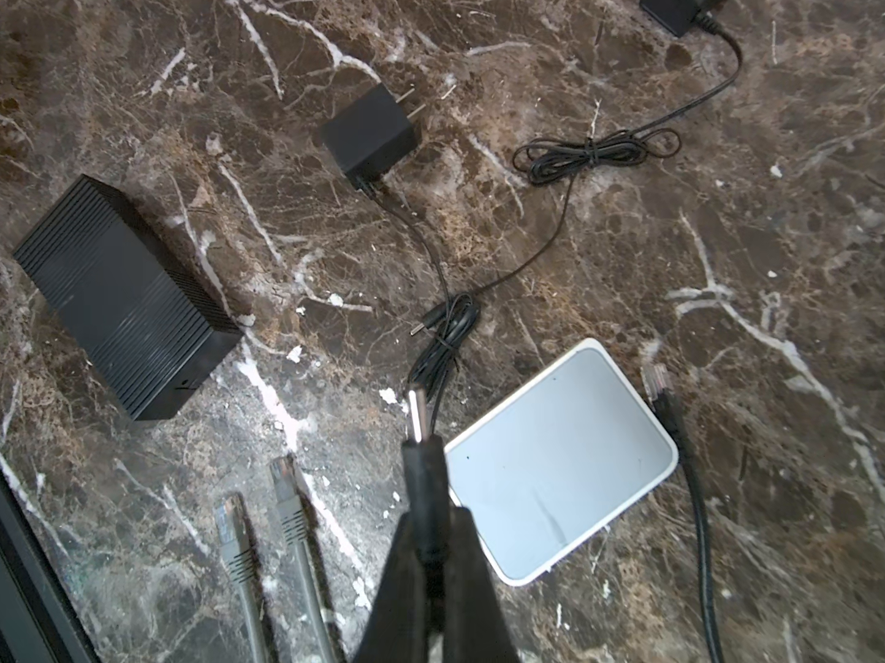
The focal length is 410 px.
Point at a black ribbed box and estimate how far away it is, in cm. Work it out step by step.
Position in the image: (129, 296)
Edges: (46, 212), (198, 387)
Apparent size = sqrt((198 - 46)^2 + (387 - 212)^2) = 232 px
True size ≈ 14.3 cm
Distance from the camera = focal length * true size / apparent size = 410 * 14.3 / 232 = 25.3 cm
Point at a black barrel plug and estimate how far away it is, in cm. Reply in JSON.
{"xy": [425, 474], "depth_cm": 7.4}
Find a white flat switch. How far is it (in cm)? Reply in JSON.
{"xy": [561, 461], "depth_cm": 20.1}
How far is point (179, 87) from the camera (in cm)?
29.6
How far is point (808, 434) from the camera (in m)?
0.210
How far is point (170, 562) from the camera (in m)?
0.240
